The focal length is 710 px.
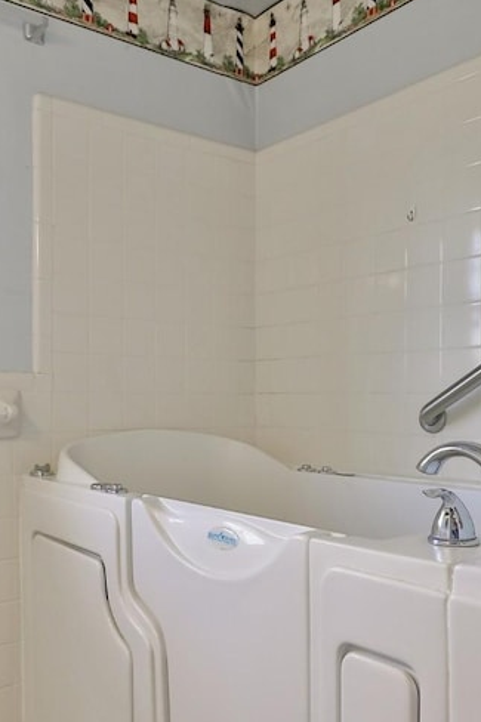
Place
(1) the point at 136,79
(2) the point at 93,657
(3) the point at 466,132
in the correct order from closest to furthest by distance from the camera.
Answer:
(2) the point at 93,657 < (3) the point at 466,132 < (1) the point at 136,79

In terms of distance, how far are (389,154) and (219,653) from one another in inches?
59.3

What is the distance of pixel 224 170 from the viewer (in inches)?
97.1

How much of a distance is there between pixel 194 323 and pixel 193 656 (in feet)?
4.28

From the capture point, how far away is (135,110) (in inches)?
88.9

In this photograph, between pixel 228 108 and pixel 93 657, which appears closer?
pixel 93 657

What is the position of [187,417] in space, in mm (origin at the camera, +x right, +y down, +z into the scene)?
(-176, 189, 2299)

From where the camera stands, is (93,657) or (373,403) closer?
(93,657)

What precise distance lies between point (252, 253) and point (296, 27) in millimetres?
745

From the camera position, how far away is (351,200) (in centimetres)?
222

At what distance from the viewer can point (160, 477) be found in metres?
2.10

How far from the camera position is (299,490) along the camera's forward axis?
6.74 ft

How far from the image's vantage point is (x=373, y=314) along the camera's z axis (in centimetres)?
212

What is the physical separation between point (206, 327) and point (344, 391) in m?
0.51

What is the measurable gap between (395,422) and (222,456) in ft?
1.78

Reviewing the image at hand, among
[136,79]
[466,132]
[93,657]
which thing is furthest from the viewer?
[136,79]

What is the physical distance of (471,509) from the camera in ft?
5.13

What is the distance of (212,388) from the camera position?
2374mm

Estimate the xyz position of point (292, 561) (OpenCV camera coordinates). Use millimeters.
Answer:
(73, 290, 1014)

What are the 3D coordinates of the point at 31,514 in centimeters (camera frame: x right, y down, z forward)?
(-55, 41, 183)

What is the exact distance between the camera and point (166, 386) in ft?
7.42

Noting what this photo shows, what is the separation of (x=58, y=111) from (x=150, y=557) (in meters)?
1.36
